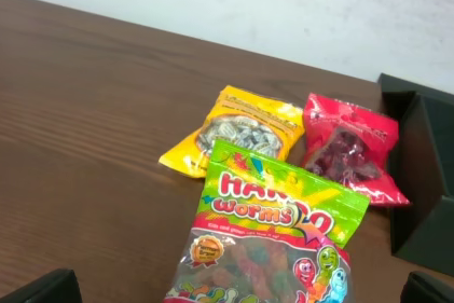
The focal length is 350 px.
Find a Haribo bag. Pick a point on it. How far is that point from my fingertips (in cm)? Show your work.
Where the fingertips would meet: at (234, 289), depth ≈ 9.5 cm
Haribo bag: at (260, 301), depth ≈ 23.4 cm
Forward = object depth - fingertip depth = 23.4 - 9.5 = 13.9 cm
Right of the fingertips ≈ 1.6 cm
Down from the fingertips ≈ 5.7 cm
Distance = √(forward² + right² + down²) = √(13.9² + 1.6² + 5.7²) = 15.1 cm
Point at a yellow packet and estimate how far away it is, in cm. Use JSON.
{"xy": [252, 121], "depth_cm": 37.3}
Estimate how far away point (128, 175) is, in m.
0.329
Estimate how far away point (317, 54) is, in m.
0.614
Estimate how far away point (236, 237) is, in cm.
27.2
